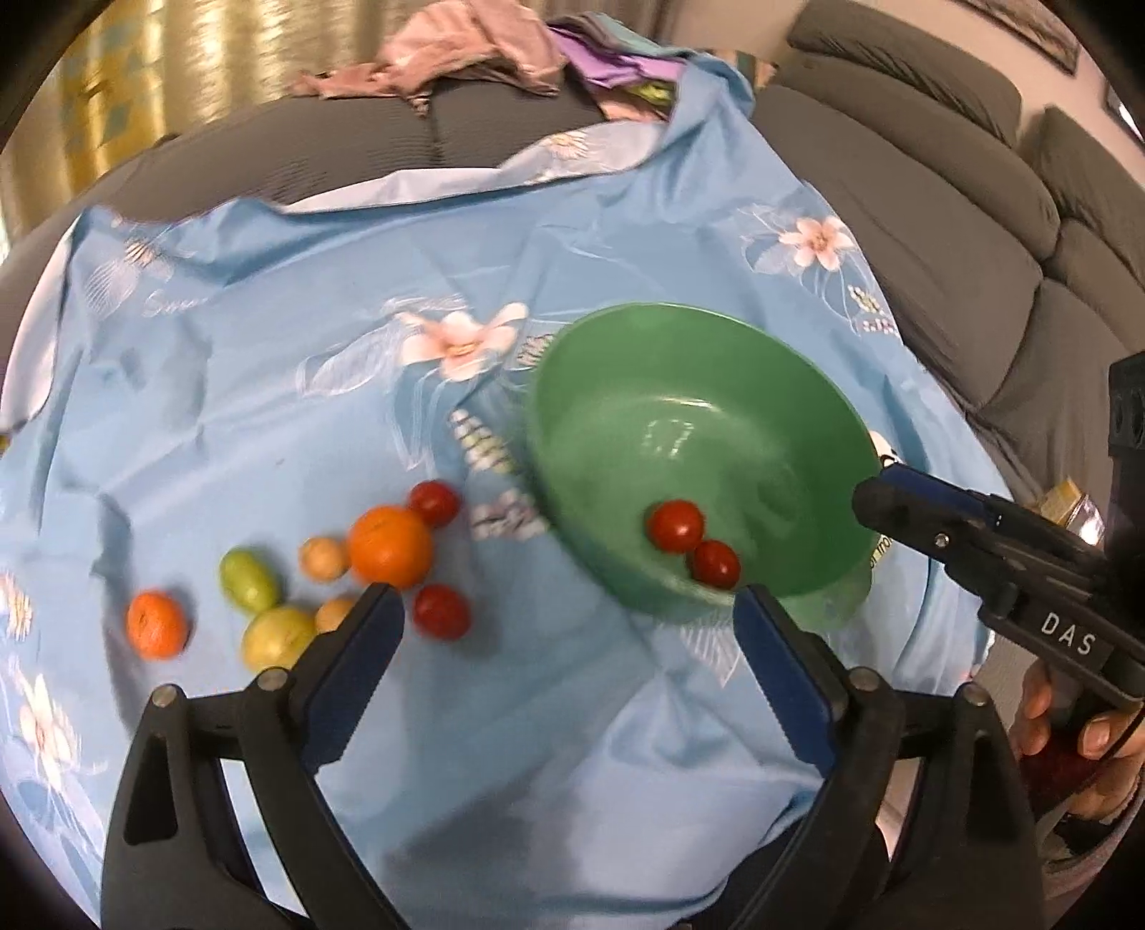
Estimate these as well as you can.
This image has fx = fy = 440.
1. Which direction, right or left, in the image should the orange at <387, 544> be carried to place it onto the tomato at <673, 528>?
Right
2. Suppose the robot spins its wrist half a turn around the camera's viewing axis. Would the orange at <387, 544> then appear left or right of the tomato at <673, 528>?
Right
